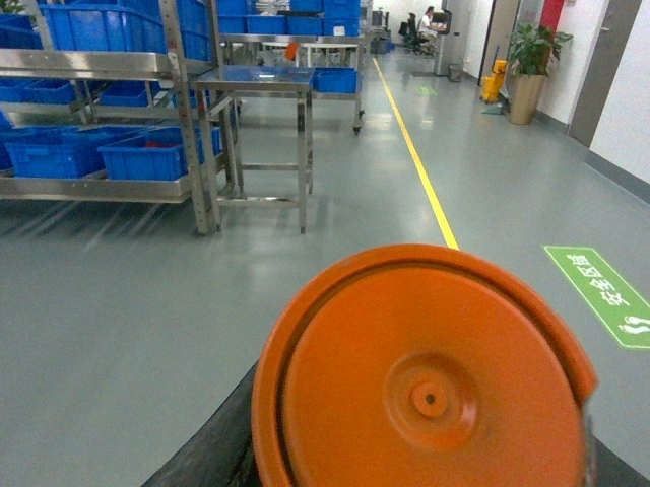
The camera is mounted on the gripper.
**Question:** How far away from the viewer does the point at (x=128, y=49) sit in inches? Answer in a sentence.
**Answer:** From the viewpoint of this photo, the point at (x=128, y=49) is 64.0 inches away.

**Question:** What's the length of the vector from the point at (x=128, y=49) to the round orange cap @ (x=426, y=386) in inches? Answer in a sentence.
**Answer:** The point at (x=128, y=49) and the round orange cap @ (x=426, y=386) sit about 76.9 inches from each other.

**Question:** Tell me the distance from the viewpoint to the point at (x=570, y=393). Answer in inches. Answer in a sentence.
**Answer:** The depth of the point at (x=570, y=393) is 2.6 inches.

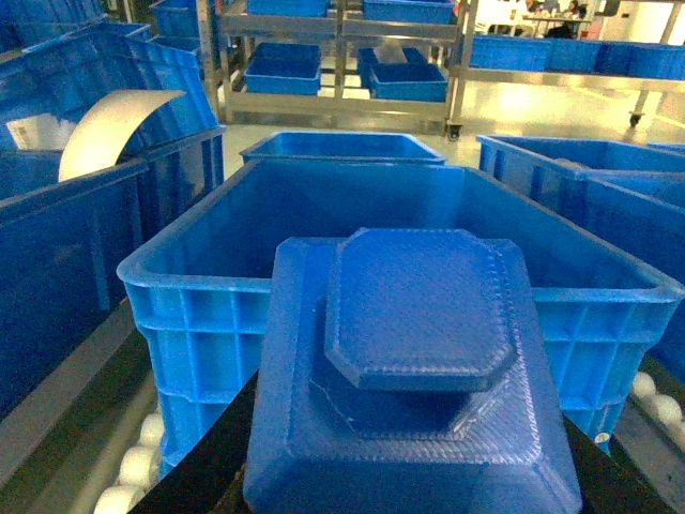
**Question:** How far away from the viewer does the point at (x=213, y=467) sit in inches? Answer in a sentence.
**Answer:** From the viewpoint of this photo, the point at (x=213, y=467) is 2.4 inches away.

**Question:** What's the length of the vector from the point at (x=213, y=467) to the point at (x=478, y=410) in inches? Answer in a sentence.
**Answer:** The point at (x=213, y=467) and the point at (x=478, y=410) sit about 1.5 inches from each other.

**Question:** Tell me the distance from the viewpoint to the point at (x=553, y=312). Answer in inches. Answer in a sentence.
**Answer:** The depth of the point at (x=553, y=312) is 9.3 inches.

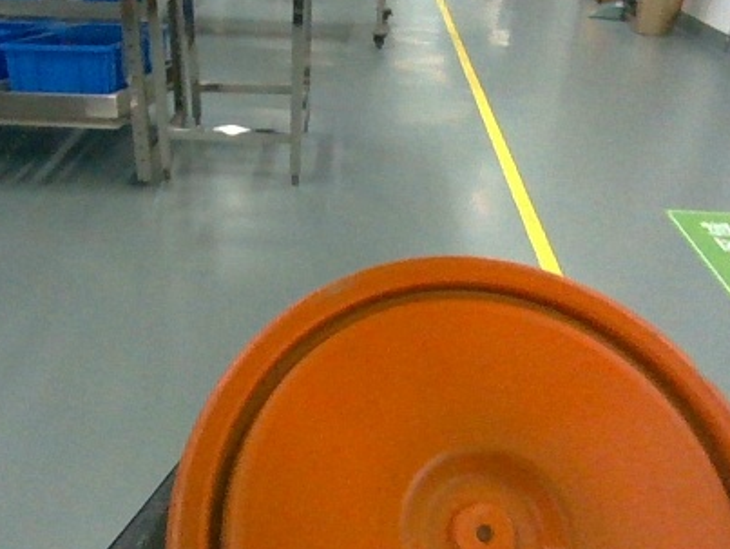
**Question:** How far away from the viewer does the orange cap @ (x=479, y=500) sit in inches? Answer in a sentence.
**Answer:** From the viewpoint of this photo, the orange cap @ (x=479, y=500) is 2.9 inches away.

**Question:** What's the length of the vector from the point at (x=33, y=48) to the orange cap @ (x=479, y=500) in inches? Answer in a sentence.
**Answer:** The point at (x=33, y=48) and the orange cap @ (x=479, y=500) sit about 97.0 inches from each other.

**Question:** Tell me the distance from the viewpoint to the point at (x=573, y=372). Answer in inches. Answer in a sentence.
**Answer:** The depth of the point at (x=573, y=372) is 2.8 inches.

